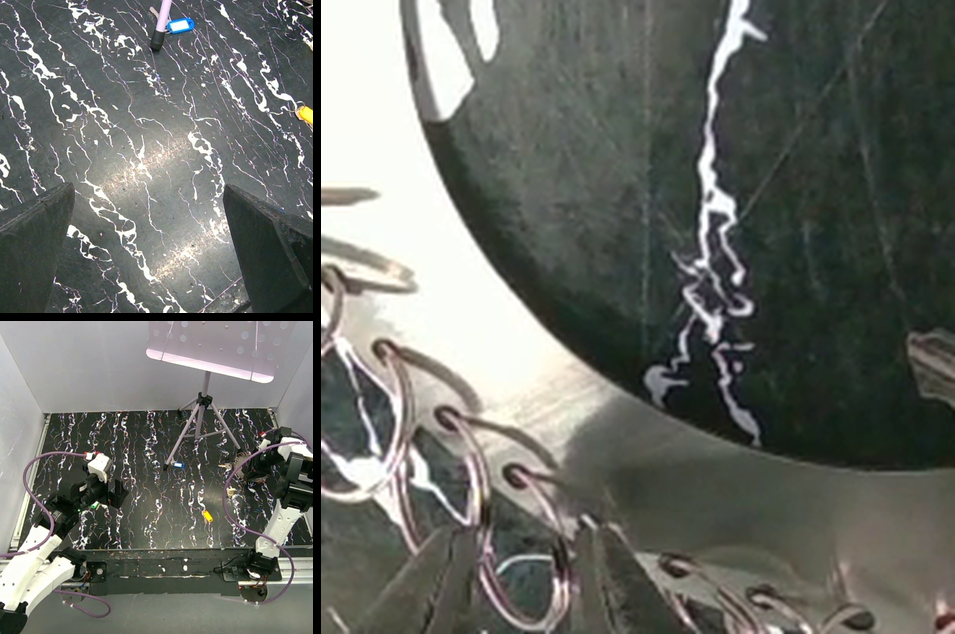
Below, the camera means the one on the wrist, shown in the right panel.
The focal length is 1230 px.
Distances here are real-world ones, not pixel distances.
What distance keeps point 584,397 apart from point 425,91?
3.9 centimetres

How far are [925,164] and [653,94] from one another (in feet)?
0.090

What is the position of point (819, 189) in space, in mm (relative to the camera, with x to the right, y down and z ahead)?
(18, -13, 125)

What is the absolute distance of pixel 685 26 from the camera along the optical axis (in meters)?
0.121

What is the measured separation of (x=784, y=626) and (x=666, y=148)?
0.062 meters

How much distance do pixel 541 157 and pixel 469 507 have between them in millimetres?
58

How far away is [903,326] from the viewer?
131mm

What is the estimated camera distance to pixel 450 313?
0.145 meters

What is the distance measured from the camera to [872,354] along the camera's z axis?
134 mm

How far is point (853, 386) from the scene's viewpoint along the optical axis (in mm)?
137

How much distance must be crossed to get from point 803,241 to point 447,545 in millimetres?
50

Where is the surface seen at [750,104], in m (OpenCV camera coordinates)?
(0.011, -0.021, 0.123)

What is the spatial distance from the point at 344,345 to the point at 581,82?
0.054 metres

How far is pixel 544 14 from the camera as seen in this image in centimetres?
12.5

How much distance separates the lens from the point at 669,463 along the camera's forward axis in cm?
14.5

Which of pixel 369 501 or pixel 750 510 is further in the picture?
pixel 369 501

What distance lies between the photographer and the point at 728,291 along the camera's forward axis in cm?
13.6

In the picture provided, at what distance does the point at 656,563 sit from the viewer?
154 mm

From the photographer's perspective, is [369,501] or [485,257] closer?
[485,257]

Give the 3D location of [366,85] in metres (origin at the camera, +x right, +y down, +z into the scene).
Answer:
(-0.029, -0.025, 0.132)
